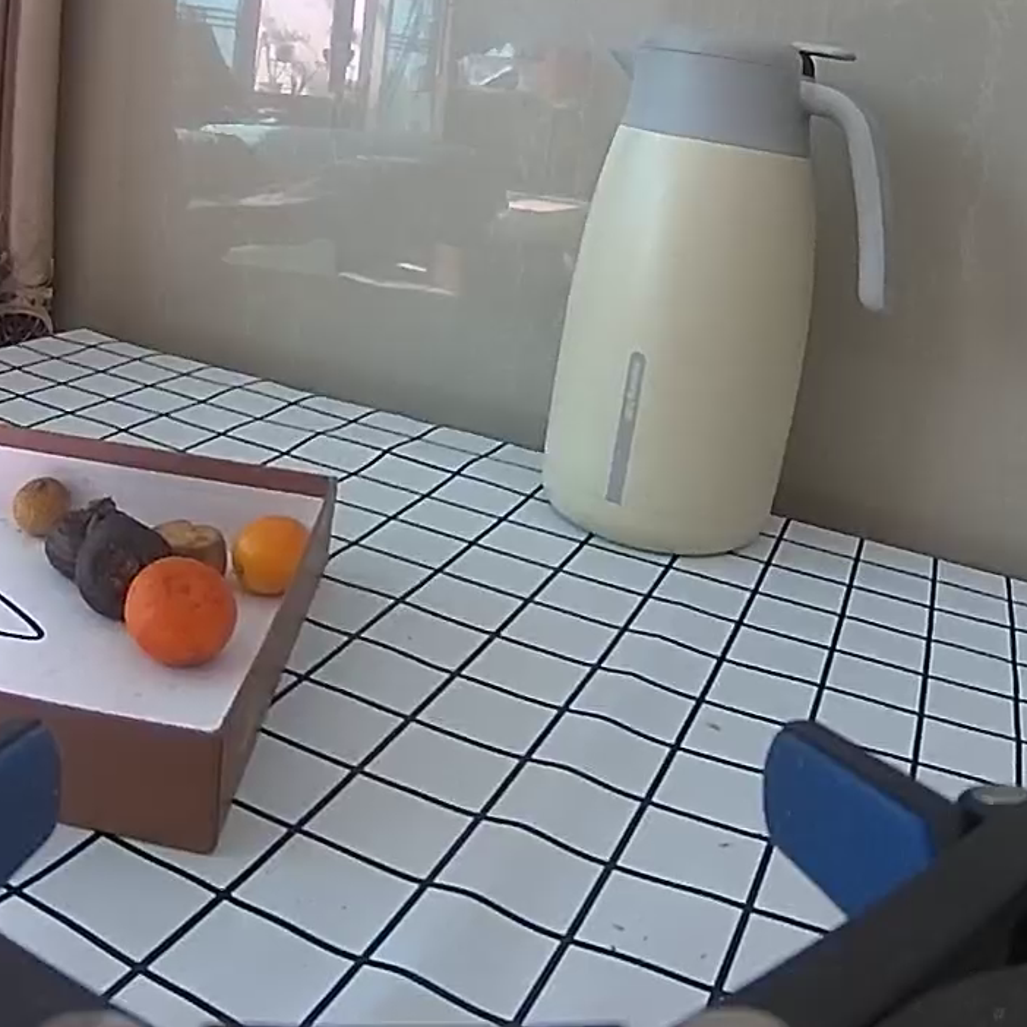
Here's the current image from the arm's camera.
[request] is the small orange at pixel (179, 602) over 9 centimeters wide
Reply YES or NO.
[reply] NO
[request] For the log: distance between the small orange at pixel (179, 602) and the cream thermos jug at pixel (682, 344)?
[reply] 28.1 centimeters
[request] depth of the cream thermos jug
[reply] 53.7 centimeters
